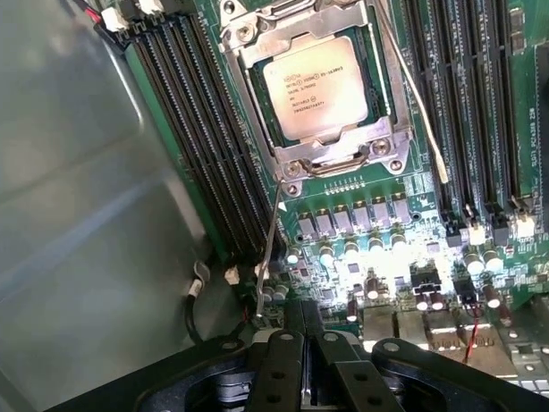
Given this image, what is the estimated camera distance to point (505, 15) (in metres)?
0.14

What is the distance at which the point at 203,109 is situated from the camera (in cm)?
18.4

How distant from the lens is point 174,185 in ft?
0.69

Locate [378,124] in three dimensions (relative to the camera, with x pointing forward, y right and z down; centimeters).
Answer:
(16.5, 4.9, -3.8)

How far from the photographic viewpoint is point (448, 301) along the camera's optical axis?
0.684 ft

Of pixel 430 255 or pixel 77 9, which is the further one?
pixel 430 255

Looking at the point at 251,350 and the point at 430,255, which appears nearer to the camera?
the point at 251,350

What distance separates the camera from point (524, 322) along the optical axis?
196 millimetres

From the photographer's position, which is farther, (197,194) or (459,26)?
(197,194)

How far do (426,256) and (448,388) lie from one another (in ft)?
0.41

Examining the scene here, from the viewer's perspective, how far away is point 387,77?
0.526 feet

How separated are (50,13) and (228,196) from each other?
117mm

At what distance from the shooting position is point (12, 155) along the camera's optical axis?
0.12m

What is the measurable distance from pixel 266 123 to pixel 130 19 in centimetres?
7.7

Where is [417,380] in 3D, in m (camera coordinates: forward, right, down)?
(0.091, 0.038, 0.046)

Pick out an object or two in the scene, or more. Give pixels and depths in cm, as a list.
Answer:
- cpu (314, 87): 16.4 cm

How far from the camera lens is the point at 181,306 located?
0.640 ft

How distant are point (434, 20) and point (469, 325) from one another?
6.41 inches
